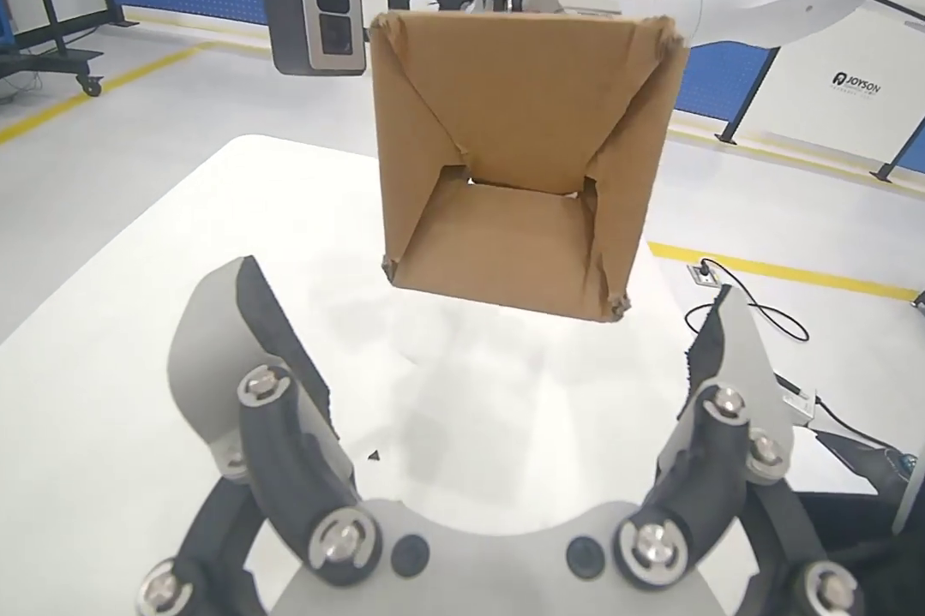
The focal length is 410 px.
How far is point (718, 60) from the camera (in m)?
2.792
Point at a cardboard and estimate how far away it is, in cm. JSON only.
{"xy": [520, 133], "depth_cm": 11.4}
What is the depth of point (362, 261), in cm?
42.4
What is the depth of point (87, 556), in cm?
19.6
